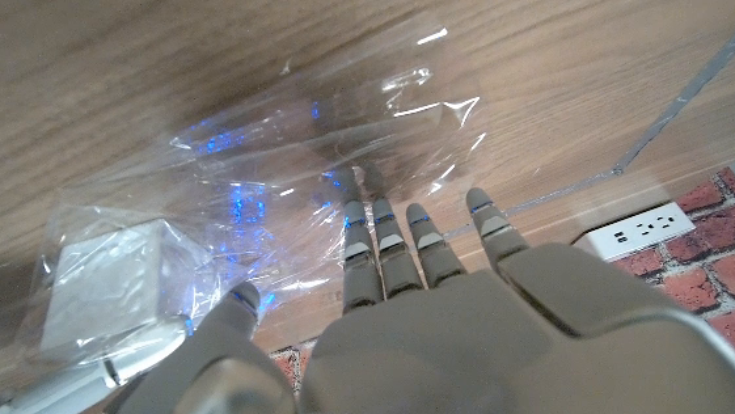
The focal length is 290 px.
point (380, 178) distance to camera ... 17.3 cm
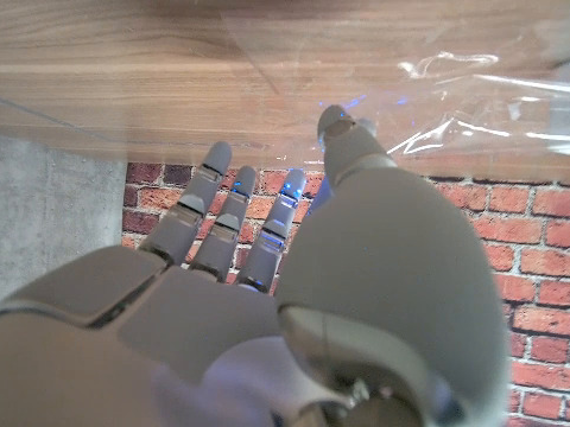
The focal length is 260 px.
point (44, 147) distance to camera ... 59.2 cm
